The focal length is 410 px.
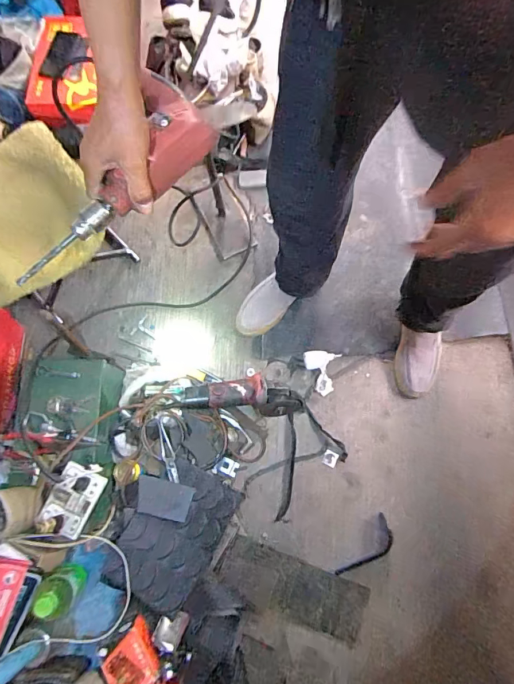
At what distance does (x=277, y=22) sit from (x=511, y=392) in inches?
44.93

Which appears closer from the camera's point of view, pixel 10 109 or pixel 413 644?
pixel 413 644

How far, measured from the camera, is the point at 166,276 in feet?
3.471

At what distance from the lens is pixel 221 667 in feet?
2.417

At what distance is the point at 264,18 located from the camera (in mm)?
1110

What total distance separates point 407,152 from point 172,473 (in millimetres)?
987

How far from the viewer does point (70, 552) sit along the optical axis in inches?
31.10

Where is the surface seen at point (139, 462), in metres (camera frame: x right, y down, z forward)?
(-0.245, 0.250, 0.845)

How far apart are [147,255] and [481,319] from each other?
87.0cm

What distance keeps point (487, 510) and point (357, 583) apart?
32.3cm

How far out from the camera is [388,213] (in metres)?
1.087

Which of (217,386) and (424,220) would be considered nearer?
(217,386)

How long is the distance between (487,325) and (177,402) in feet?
2.550

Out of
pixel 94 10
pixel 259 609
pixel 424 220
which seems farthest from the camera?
pixel 424 220

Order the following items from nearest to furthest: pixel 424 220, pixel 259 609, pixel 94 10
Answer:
1. pixel 94 10
2. pixel 259 609
3. pixel 424 220

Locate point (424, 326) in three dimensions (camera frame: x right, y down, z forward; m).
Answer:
(0.366, -0.034, 0.885)

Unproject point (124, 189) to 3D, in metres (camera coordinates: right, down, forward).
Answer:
(-0.153, -0.177, 0.471)

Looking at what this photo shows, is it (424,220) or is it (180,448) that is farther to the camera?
(424,220)

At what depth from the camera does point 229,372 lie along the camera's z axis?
972 mm

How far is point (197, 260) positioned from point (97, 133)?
62.9cm

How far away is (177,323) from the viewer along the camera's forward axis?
1025 millimetres

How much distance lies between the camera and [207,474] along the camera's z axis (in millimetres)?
858

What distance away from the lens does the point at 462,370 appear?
3.182ft
